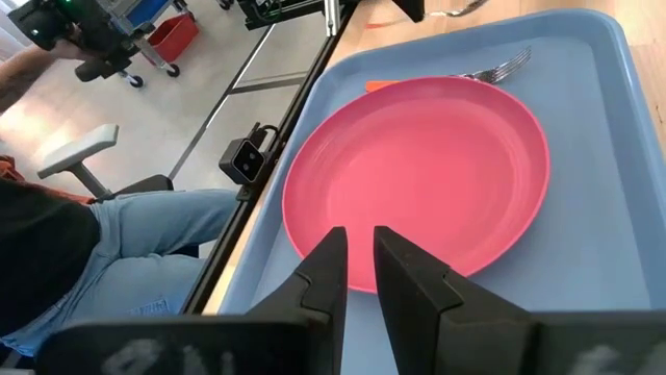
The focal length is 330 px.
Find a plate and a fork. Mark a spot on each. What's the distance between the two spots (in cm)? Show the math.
Plate: pixel (424, 161), depth ≈ 34.8 cm
Fork: pixel (497, 73), depth ≈ 37.3 cm
Difference in the image plane ≈ 13.7 cm
Depth difference = 37.3 - 34.8 = 2.5 cm
Distance = √(difference in the image plane² + depth difference²) = √(13.7² + 2.5²) = 13.9 cm
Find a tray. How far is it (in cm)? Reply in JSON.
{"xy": [584, 264], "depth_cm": 23.8}
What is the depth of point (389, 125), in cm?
39.6
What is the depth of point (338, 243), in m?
0.089
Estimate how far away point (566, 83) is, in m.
0.339
